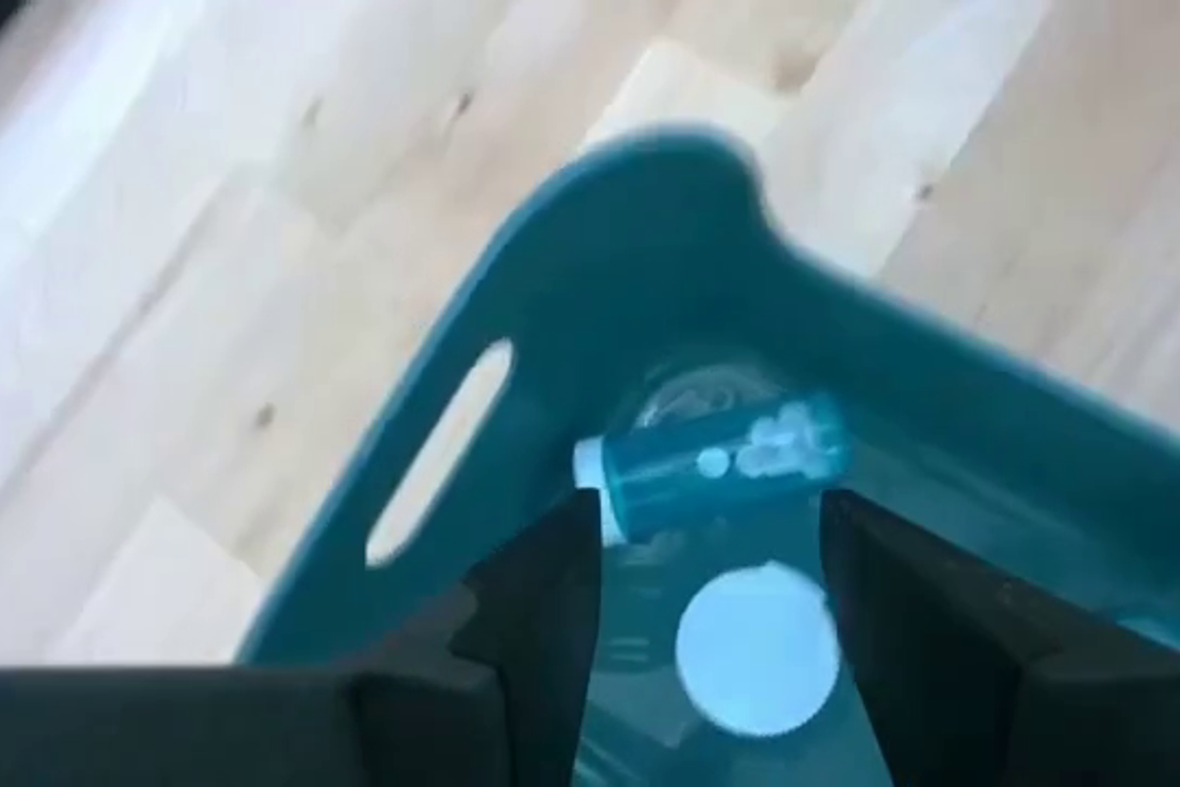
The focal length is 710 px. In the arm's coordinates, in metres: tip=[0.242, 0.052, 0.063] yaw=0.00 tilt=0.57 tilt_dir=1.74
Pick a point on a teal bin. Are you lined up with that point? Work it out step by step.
Teal bin: pixel (599, 230)
Spot straight below the gripper: (721, 533)
Offset right in the picture ≈ -0.019 m
Offset up in the picture ≈ 0.053 m
Picture right, in the arm's axes = (cos(yaw), sin(yaw)) = (cos(0.00), sin(0.00)) = (1.000, 0.000)
Picture up, in the arm's axes = (-sin(yaw), cos(yaw)) = (0.000, 1.000)
Move = offset right * picture right + offset up * picture up = -0.019 * (1.000, 0.000) + 0.053 * (0.000, 1.000) = (-0.019, 0.053) m
Target = tip + move = (0.242, 0.052) + (-0.019, 0.053) = (0.223, 0.105) m
Length of the move = sqrt((-0.019)^2 + 0.053^2) = 0.056 m
Lined up (within 0.02 m)? 0.056 >= 0.02, so no
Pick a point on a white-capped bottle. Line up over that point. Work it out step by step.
White-capped bottle: pixel (759, 648)
Spot straight below the gripper: (721, 533)
Offset right in the picture ≈ 0.007 m
Offset up in the picture ≈ -0.020 m
Picture right, in the arm's axes = (cos(yaw), sin(yaw)) = (cos(0.00), sin(0.00)) = (1.000, 0.000)
Picture up, in the arm's axes = (-sin(yaw), cos(yaw)) = (0.000, 1.000)
Move = offset right * picture right + offset up * picture up = 0.007 * (1.000, 0.000) + (-0.020) * (0.000, 1.000) = (0.007, -0.020) m
Target = tip + move = (0.242, 0.052) + (0.007, -0.020) = (0.249, 0.032) m
Length of the move = sqrt(0.007^2 + (-0.020)^2) = 0.021 m
Lined up to begin with (within 0.02 m)? 0.021 >= 0.02, so no
